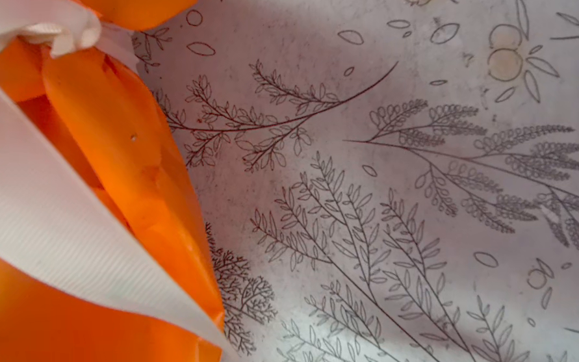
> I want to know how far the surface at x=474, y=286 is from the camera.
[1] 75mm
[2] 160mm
2
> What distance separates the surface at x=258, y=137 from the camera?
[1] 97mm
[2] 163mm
2
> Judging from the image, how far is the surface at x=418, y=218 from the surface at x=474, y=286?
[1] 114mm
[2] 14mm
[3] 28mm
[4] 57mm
3
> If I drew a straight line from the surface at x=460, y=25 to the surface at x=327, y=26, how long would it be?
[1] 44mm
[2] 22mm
1
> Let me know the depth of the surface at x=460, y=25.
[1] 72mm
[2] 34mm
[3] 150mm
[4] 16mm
3
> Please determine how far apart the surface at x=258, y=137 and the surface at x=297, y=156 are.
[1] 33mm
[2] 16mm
2
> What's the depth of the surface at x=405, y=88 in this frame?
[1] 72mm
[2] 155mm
2
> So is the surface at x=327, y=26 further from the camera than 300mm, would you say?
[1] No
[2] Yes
1
